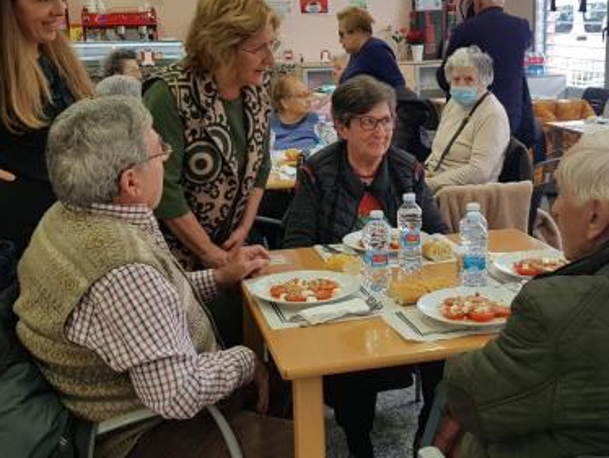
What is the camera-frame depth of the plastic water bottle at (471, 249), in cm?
229.5
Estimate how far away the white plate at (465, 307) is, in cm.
198.9
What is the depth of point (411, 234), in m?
2.336
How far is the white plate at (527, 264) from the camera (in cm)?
234.4
